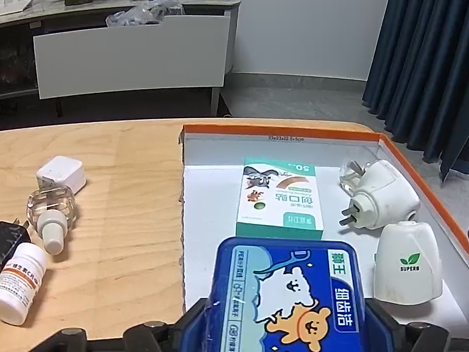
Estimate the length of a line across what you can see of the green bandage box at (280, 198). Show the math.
Physical span ≈ 6.8 cm
Opposite edges: (239, 197), (319, 199)
Apparent span = √((319 - 239)² + (199 - 197)²) = 80 px
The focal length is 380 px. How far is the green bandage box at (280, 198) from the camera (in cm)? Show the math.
Distance from the camera = focal length × physical span / apparent span = 380 × 6.8 / 80 = 32.3 cm
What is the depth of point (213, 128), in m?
0.376
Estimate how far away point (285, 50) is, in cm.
157.3
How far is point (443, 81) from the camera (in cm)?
121.4
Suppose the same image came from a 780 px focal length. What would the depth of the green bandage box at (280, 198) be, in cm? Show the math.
Distance from the camera = focal length × physical span / apparent span = 780 × 6.8 / 80 = 66.3 cm
